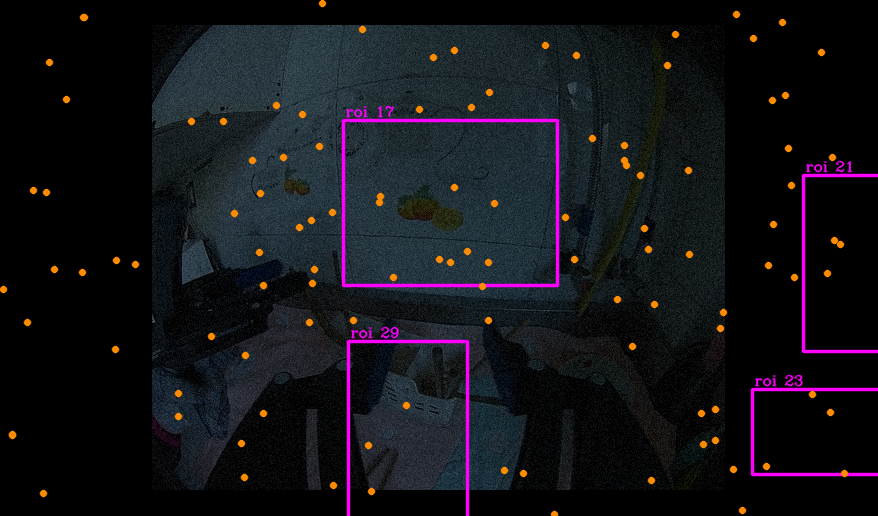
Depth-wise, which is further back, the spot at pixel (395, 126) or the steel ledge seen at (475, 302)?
It's the steel ledge seen at (475, 302).
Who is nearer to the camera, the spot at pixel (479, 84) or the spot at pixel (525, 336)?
The nearer one is the spot at pixel (479, 84).
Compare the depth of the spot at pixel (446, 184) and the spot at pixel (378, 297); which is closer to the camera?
That's the spot at pixel (446, 184).
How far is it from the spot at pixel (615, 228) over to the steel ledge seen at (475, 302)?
That's roughly 0.281 m.
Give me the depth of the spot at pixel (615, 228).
Roughly 0.267 m.
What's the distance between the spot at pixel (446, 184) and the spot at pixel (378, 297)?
I'd say 0.230 m.
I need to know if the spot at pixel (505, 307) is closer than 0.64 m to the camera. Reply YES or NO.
YES.
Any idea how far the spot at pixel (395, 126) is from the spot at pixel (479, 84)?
Close to 0.132 m.
